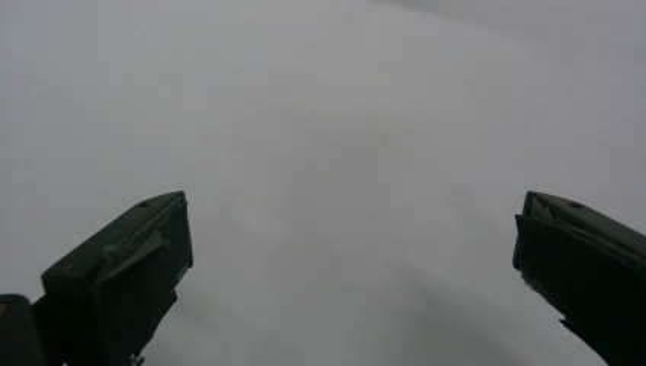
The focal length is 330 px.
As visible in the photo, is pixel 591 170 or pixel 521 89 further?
pixel 521 89

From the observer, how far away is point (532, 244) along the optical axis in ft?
0.267

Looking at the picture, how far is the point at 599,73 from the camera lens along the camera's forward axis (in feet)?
0.605

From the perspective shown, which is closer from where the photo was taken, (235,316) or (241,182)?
(235,316)

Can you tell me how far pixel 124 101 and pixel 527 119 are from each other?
21.9 cm

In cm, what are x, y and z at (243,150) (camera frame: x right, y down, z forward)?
(-4.0, -1.6, 16.6)

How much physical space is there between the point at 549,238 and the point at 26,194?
0.687 feet

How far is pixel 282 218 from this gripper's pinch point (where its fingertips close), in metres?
0.044

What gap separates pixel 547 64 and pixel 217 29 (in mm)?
204

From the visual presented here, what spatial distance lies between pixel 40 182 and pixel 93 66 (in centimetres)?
8.3

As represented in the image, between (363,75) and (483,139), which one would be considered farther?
(363,75)

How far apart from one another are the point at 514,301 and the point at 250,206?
0.114 metres

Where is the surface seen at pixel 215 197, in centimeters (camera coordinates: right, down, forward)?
(-4.9, 0.7, 15.3)

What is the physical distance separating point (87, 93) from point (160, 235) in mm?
165

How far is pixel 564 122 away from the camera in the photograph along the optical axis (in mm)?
168

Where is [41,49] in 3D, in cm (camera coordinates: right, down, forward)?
(-18.0, -8.5, 21.1)

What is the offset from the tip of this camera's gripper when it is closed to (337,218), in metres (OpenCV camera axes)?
(-0.002, 0.009, 0.034)

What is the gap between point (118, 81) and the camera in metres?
0.194

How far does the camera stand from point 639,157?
156 mm

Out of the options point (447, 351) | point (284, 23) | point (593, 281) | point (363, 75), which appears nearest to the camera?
point (593, 281)

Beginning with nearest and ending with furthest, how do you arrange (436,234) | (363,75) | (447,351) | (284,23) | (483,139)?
(447,351)
(436,234)
(483,139)
(363,75)
(284,23)

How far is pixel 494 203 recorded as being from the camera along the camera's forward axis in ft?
0.480

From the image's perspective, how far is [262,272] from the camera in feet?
0.442

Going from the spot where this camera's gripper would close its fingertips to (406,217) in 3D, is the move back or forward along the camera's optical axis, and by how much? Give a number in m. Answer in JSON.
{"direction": "forward", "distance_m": 0.033}

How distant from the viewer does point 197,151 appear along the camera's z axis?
0.167 metres

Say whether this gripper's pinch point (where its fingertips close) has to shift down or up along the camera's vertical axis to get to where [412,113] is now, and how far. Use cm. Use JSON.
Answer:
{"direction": "up", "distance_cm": 4.3}

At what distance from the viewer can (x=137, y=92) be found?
0.189 m
